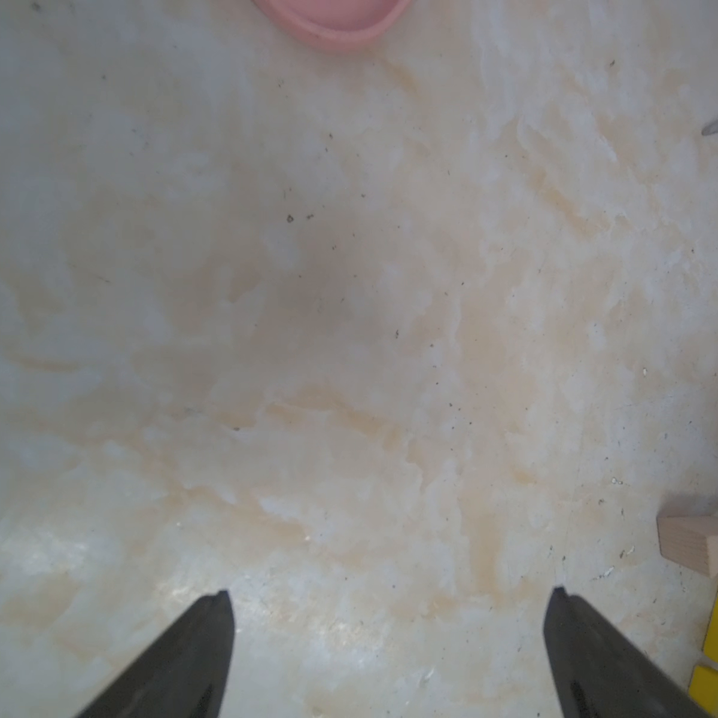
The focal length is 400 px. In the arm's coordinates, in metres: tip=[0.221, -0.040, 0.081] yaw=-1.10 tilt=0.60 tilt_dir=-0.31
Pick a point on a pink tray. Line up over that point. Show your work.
Pink tray: pixel (338, 26)
Going straight down, the gripper lands at: (296, 500)
Error right in the picture ≈ 0.016 m
Error up in the picture ≈ 0.164 m
Picture right, in the arm's axes = (cos(yaw), sin(yaw)) = (cos(-1.10), sin(-1.10)) = (0.454, -0.891)
Picture up, in the arm's axes = (-sin(yaw), cos(yaw)) = (0.891, 0.454)
Move = error right × picture right + error up × picture up = 0.016 × (0.454, -0.891) + 0.164 × (0.891, 0.454) = (0.153, 0.060) m
Goal = tip + move = (0.221, -0.040) + (0.153, 0.060) = (0.374, 0.020) m
Length of the move = √(0.153² + 0.060²) = 0.164 m
Lined up before moving (within 0.02 m)? 0.164 ≥ 0.02, so no
